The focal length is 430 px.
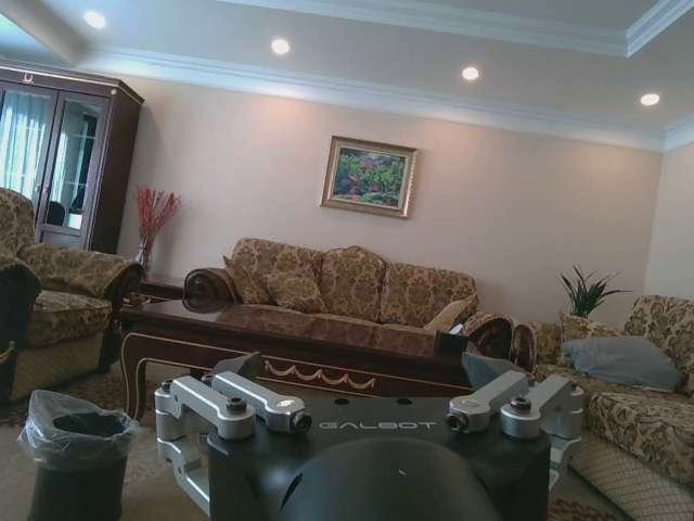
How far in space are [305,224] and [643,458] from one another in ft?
9.597

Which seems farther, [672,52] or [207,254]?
[207,254]

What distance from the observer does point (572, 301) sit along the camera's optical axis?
3.744 meters

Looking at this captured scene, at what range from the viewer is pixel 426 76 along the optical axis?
3.543 meters

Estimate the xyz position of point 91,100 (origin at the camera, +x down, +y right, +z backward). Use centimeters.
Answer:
(-136.0, -207.1, -349.1)

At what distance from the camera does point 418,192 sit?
3822mm

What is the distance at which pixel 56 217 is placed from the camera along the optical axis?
11.648 feet

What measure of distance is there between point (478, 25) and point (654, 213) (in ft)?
7.857

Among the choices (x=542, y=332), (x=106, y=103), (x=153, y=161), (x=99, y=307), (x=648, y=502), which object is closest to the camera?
(x=648, y=502)

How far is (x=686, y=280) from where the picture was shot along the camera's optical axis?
3286 millimetres

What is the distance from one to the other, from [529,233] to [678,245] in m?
1.137

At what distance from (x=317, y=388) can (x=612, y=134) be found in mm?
3684

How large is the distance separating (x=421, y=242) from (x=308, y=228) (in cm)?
102.1

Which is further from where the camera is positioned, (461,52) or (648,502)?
(461,52)

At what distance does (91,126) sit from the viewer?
11.599 ft

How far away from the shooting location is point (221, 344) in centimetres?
173.8

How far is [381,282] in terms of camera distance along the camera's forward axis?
3.535m

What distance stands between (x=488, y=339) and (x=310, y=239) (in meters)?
1.763

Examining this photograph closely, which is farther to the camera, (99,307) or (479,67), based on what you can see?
(479,67)

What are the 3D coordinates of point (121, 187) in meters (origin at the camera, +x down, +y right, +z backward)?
(-0.692, -1.973, -3.801)

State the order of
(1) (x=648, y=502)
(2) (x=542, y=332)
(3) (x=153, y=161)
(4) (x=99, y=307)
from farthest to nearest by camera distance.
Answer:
(3) (x=153, y=161) → (2) (x=542, y=332) → (4) (x=99, y=307) → (1) (x=648, y=502)

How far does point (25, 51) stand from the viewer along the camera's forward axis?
381.0 cm

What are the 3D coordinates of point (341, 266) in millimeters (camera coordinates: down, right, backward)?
(21, 0, -3540)
